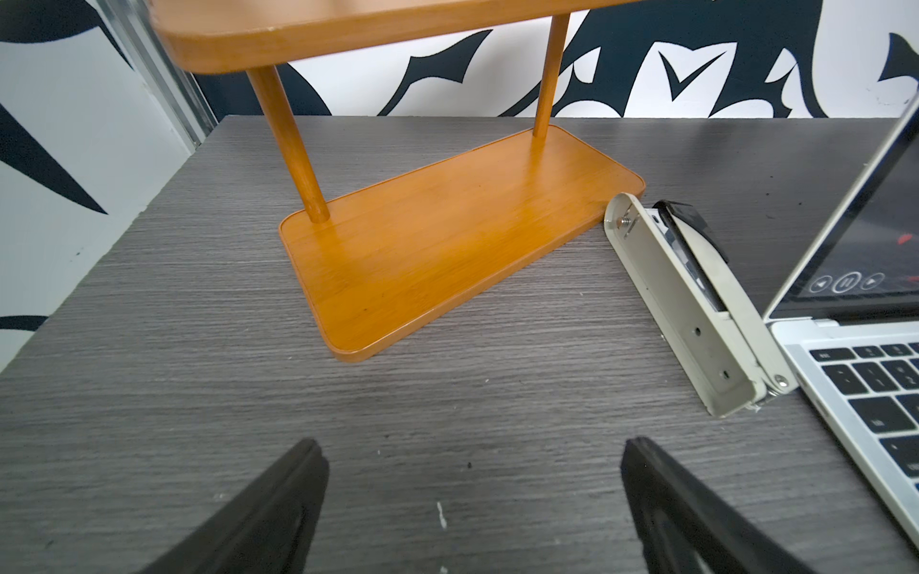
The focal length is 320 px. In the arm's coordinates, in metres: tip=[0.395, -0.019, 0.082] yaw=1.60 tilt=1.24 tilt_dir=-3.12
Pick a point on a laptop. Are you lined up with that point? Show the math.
Laptop: pixel (840, 317)
Where the gripper would land if lowered vertically: (464, 508)
Error right in the picture ≈ 0.246 m
Error up in the picture ≈ 0.099 m
Picture right, in the arm's axes = (cos(yaw), sin(yaw)) = (cos(1.60), sin(1.60)) = (-0.029, 1.000)
Picture up, in the arm's axes = (-sin(yaw), cos(yaw)) = (-1.000, -0.029)
Move = error right · picture right + error up · picture up = 0.246 · (-0.029, 1.000) + 0.099 · (-1.000, -0.029) = (-0.106, 0.243) m
Goal = tip + move = (0.395, -0.019) + (-0.106, 0.243) = (0.289, 0.224) m
Distance to move = √((-0.106)² + 0.243²) = 0.265 m
Lined up (within 0.02 m)? 0.265 ≥ 0.02, so no
